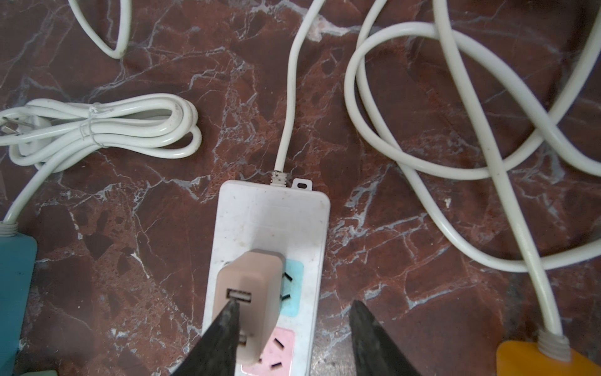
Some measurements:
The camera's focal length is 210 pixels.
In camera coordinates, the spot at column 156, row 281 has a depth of 7.4 inches.
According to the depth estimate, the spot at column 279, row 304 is 5.2 inches from the camera.
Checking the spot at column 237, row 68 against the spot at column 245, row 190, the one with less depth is the spot at column 245, row 190.
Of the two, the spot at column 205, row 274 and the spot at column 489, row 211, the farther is the spot at column 205, row 274.
